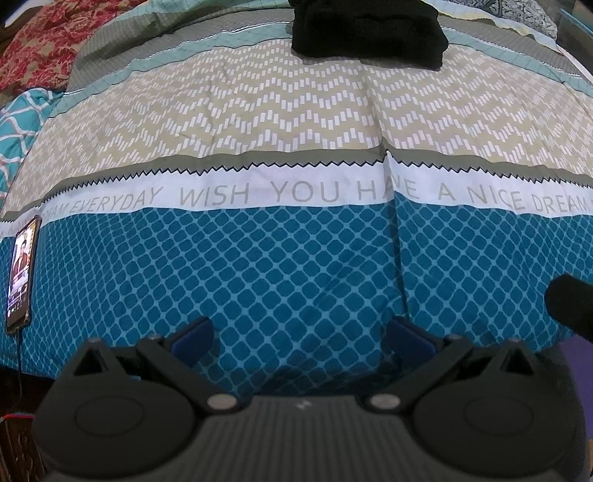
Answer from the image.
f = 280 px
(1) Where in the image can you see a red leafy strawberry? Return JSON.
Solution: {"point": null}
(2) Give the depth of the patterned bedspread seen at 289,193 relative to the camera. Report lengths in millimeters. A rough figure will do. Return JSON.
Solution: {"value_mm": 215}
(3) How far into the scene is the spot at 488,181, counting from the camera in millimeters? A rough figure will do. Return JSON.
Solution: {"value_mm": 198}
